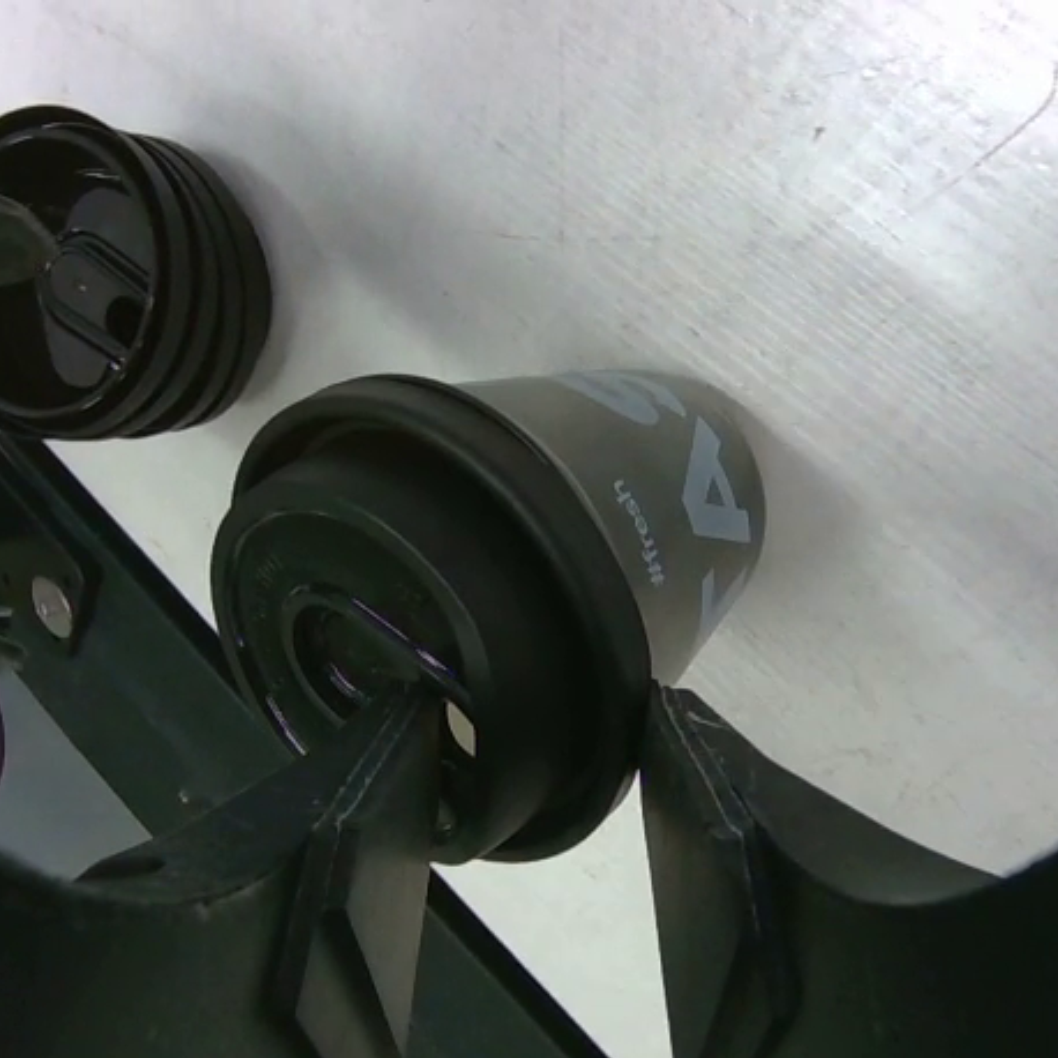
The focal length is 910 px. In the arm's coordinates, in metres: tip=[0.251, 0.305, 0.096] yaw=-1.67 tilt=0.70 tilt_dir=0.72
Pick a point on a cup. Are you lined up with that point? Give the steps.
Cup: pixel (666, 497)
Where the gripper would land, going straight down: (527, 665)
Error right in the image ≈ 0.010 m
Error up in the image ≈ 0.022 m
Image right, in the arm's axes = (cos(yaw), sin(yaw)) = (cos(-1.67), sin(-1.67)) = (-0.099, -0.995)
Image up, in the arm's axes = (-sin(yaw), cos(yaw)) = (0.995, -0.099)
Move = error right * image right + error up * image up = 0.010 * (-0.099, -0.995) + 0.022 * (0.995, -0.099) = (0.021, -0.012) m
Goal = tip + move = (0.251, 0.305) + (0.021, -0.012) = (0.272, 0.293) m
Length of the move = sqrt(0.021^2 + (-0.012)^2) = 0.024 m
Lined up (within 0.02 m)? 0.024 >= 0.02, so no
